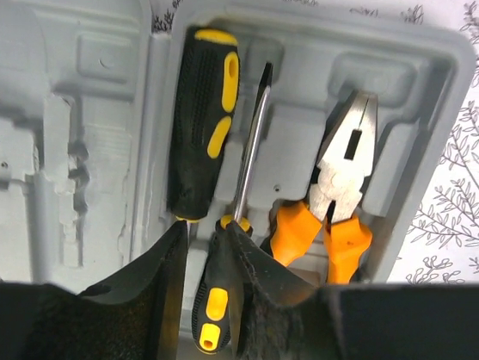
If the grey plastic case @ column 53, row 79 were shoved to the right across the picture, would it head toward the edge or the middle? the middle
After mirroring the image top-to-bottom, is the grey plastic case @ column 53, row 79 on the right or left side? left
